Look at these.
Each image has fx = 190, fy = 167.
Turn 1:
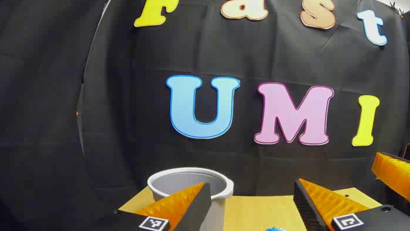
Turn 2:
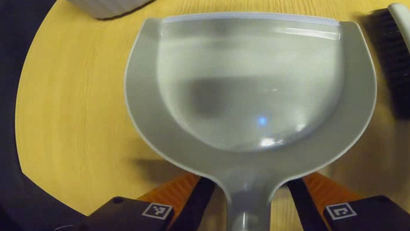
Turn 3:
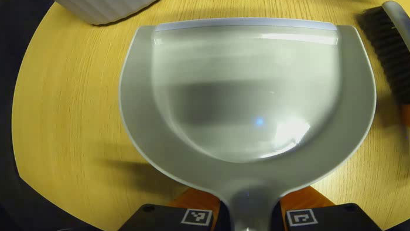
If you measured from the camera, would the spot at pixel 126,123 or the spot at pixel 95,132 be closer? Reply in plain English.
Of the spot at pixel 126,123 and the spot at pixel 95,132, the camera is closer to the spot at pixel 126,123.
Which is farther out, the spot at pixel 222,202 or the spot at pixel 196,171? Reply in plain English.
Comparing the spot at pixel 196,171 and the spot at pixel 222,202, the more distant object is the spot at pixel 196,171.
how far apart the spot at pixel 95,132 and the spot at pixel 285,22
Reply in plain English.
The straight-line distance between the spot at pixel 95,132 and the spot at pixel 285,22 is 23.3 cm.
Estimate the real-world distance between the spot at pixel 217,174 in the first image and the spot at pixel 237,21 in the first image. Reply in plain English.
The vector from the spot at pixel 217,174 in the first image to the spot at pixel 237,21 in the first image has a length of 75.4 cm.
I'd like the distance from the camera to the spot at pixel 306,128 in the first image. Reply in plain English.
The camera is separated from the spot at pixel 306,128 in the first image by 73.5 cm.
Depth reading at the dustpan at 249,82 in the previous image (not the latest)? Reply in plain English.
The dustpan at 249,82 in the previous image (not the latest) sits 14.7 cm from the camera.
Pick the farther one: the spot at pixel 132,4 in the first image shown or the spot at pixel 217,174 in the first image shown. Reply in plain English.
Between the spot at pixel 132,4 in the first image shown and the spot at pixel 217,174 in the first image shown, the more distant from the lens is the spot at pixel 132,4 in the first image shown.
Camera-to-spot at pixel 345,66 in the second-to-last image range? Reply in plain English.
Measured from the camera, the spot at pixel 345,66 in the second-to-last image is 12.2 cm away.
